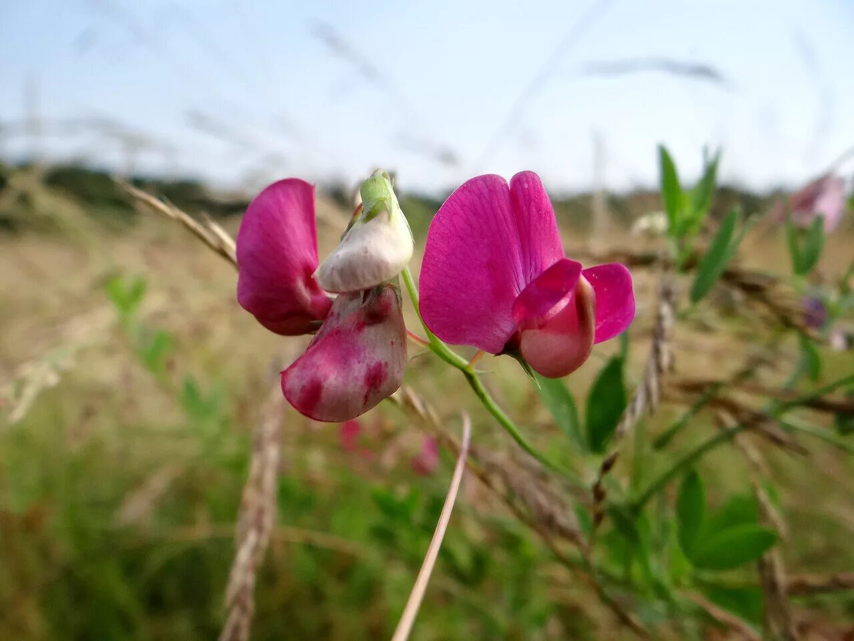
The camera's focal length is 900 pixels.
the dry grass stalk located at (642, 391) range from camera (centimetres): 8.8
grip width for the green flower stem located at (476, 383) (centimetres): 0.1
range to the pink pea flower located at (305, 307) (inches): 3.1
